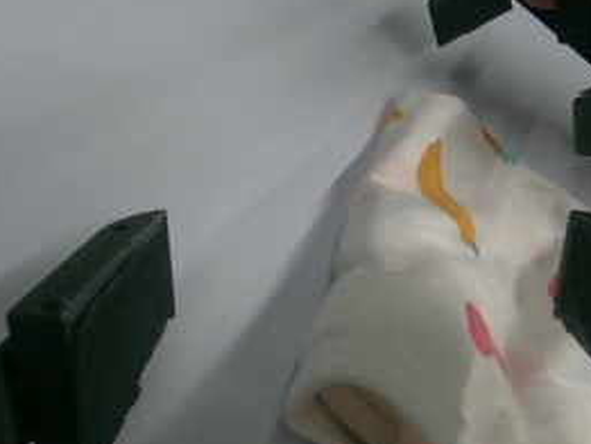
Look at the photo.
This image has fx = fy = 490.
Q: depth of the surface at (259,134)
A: Roughly 16.2 centimetres.
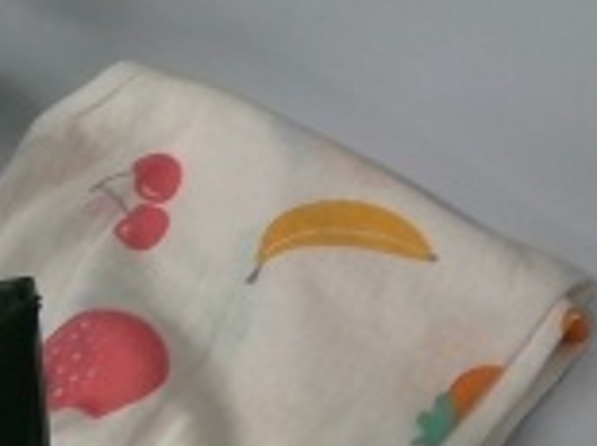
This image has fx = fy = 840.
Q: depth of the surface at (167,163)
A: Roughly 23.6 centimetres.
